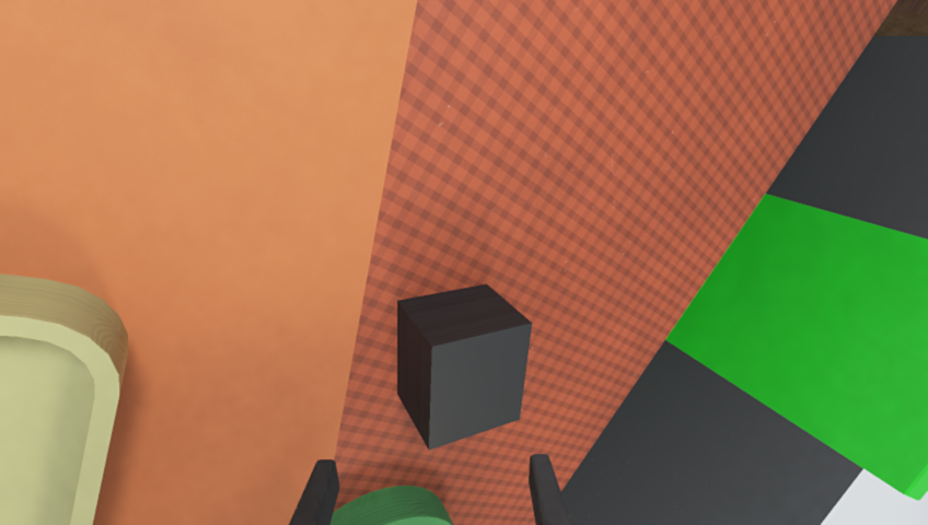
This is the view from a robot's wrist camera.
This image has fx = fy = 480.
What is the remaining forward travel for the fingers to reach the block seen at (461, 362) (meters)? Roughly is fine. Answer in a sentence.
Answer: The fingertips would come level with the block seen at (461, 362) after a forward move of 0.08 meters.
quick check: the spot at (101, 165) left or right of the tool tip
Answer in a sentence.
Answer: Aligning the TCP with the spot at (101, 165) requires a shift to the left.
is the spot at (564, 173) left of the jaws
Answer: No
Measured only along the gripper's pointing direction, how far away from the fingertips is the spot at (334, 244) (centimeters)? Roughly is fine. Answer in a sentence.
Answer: Counting only the direction the gripper points, the spot at (334, 244) is ahead of the jaw tips by 10 centimeters.
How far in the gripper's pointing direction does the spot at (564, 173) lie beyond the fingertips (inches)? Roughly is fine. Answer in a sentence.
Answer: The forward distance from the fingertips along the tool axis to the spot at (564, 173) is 6 inches.
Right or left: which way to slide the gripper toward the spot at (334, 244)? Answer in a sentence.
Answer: To line up with the spot at (334, 244), the gripper must shift left.
